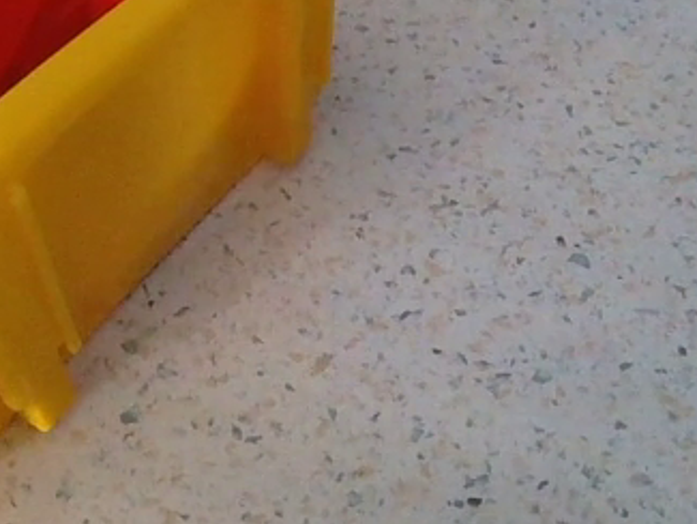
how far is the spot at pixel (168,224) from the spot at pixel (157,348) in real life
I need it in metres. Digits only. 0.028
distance from camera to the spot at pixel (172,56) in metres? Digits only. 0.151
How far off is the spot at pixel (327,54) from whoever took this picture in metres? Digits only. 0.198
I want the depth gap: how far behind the spot at pixel (58,355) is the spot at pixel (693,125) in metres? Digits only. 0.079
How long would a straight line from the spot at pixel (172,56) to the spot at pixel (58,355) be in metres? Digits only. 0.061
What's the distance to the spot at pixel (395,61) from the camera position in metres? Digits only. 0.250
Checking: how far is the spot at pixel (395,61) from the spot at pixel (693,125) in metres? Digits only. 0.088
